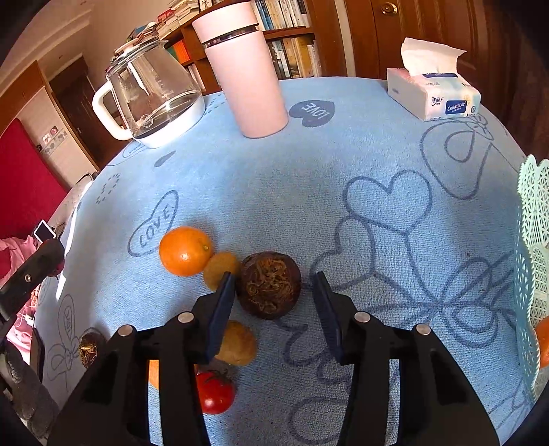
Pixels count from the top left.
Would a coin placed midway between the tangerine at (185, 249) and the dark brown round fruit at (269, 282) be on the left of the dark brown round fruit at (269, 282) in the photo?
yes
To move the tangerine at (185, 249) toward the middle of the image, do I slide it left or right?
right
